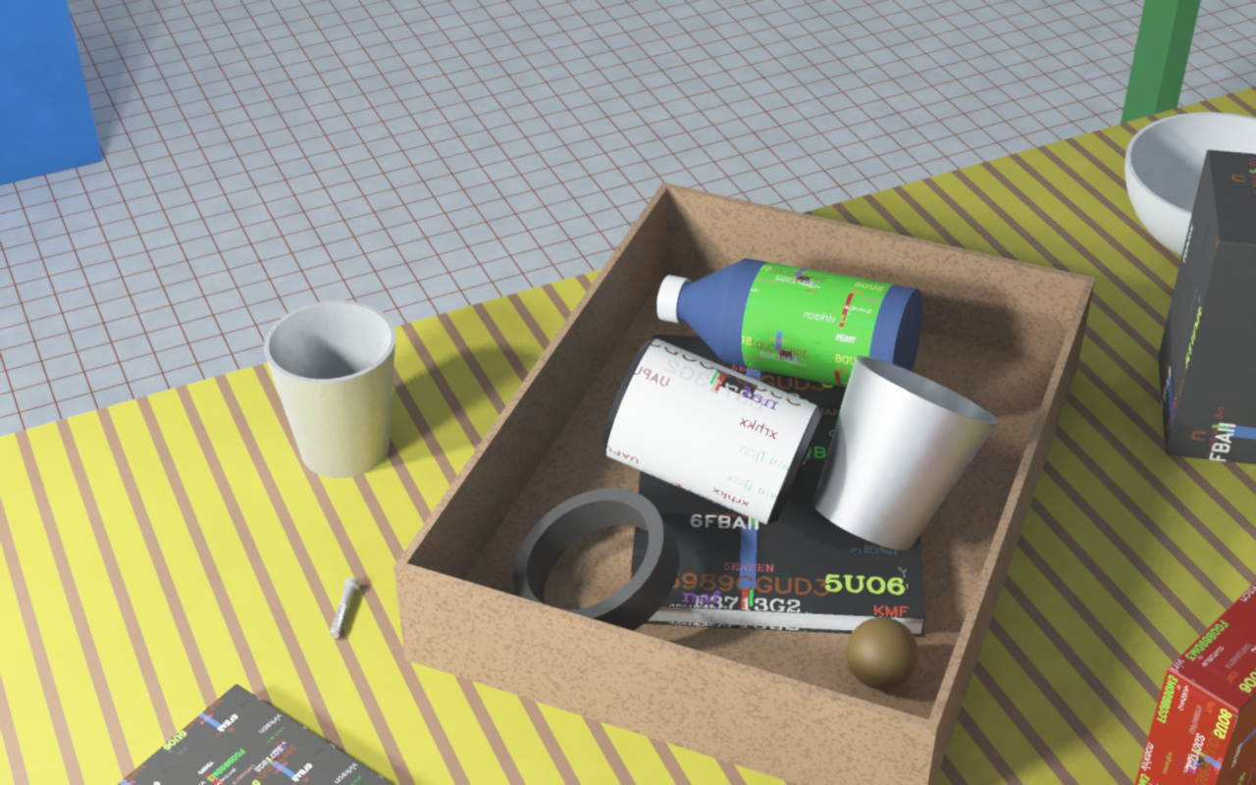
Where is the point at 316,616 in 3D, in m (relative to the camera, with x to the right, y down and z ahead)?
(-0.181, 0.130, 1.055)

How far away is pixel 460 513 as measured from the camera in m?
1.040

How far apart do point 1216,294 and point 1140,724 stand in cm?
26.1

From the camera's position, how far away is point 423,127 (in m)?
2.877

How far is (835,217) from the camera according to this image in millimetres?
1360

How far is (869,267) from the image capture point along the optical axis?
1.233 m

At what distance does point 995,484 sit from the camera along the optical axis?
1133 mm

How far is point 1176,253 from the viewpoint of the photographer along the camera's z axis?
4.339 ft

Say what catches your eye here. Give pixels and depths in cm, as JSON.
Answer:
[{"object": "bottle", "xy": [797, 319], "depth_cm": 113.5}]

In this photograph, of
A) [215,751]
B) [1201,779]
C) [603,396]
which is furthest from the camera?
[603,396]

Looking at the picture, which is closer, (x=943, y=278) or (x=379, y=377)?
(x=379, y=377)

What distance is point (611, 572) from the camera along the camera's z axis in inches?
42.37

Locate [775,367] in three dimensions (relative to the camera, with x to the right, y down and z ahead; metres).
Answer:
(0.094, -0.016, 1.158)

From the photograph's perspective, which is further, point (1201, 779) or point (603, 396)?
point (603, 396)

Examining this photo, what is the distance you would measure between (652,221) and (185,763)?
49.4cm

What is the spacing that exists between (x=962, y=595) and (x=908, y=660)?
0.300 feet

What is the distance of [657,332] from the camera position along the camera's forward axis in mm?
1251

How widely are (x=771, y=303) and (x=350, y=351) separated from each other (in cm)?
26.8
